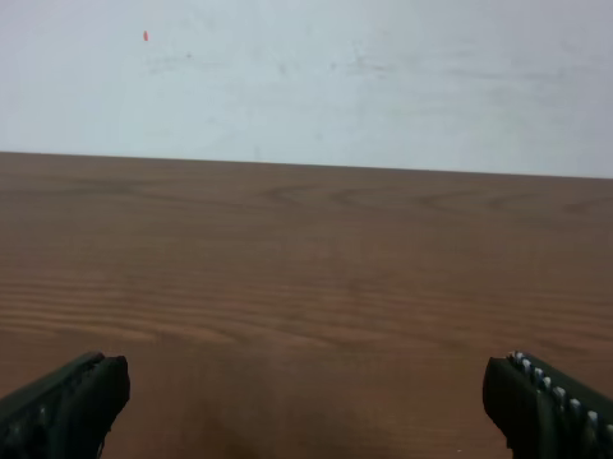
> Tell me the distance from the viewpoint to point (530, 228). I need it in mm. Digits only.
479
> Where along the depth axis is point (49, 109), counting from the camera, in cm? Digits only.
55.8
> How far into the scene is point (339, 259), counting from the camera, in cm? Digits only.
41.0
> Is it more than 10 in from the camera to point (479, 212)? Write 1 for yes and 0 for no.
1
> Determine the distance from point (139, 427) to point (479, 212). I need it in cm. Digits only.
42.8
